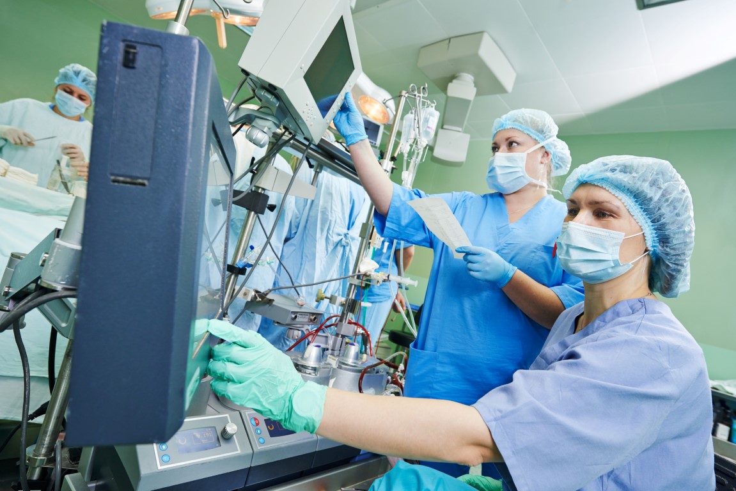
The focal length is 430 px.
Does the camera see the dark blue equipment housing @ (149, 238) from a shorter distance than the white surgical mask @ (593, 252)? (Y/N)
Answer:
Y
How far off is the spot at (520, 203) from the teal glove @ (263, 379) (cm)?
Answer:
87.9 centimeters
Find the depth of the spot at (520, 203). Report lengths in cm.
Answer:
118.6 centimeters
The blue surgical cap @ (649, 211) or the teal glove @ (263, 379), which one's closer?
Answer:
the teal glove
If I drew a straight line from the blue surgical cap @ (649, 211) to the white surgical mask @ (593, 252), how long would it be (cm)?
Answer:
13.1 centimeters
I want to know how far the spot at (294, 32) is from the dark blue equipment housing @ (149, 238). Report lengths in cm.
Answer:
56.0 centimeters
